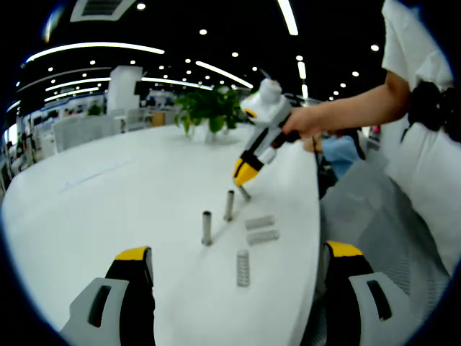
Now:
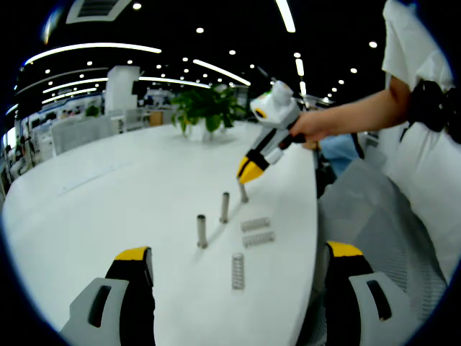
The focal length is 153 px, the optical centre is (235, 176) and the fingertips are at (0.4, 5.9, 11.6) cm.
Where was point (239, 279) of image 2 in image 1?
[244, 276]
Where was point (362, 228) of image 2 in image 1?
[364, 229]
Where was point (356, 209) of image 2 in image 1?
[358, 210]
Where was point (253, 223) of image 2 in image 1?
[258, 221]
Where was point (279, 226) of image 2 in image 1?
[283, 225]
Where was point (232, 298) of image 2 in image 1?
[236, 296]
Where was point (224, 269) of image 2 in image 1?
[228, 267]
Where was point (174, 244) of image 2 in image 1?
[178, 242]
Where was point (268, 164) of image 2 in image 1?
[262, 164]
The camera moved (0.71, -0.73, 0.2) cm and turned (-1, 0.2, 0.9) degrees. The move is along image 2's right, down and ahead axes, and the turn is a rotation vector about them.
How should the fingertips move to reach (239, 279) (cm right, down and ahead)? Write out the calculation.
Match in image 1: (244, 276)
Lens distortion: too large to triangulate
Depth ≈ 16.6 cm
Right of the camera ≈ 0.5 cm
Down from the camera ≈ 13.3 cm
From the fingertips = (right, down, depth) - fingertips = (0.5, 13.3, 16.6) - (0.4, 5.9, 11.6) = (0.1, 7.4, 5.0) cm
Would closing now pinch that exact spot? no
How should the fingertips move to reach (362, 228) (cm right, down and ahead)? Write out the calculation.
Match in image 1: (364, 229)
Lens distortion: too large to triangulate
Depth ≈ 18.8 cm
Right of the camera ≈ 22.3 cm
Down from the camera ≈ 9.1 cm
From the fingertips = (right, down, depth) - fingertips = (22.3, 9.1, 18.8) - (0.4, 5.9, 11.6) = (21.9, 3.2, 7.2) cm
Would closing now pinch that exact spot? no
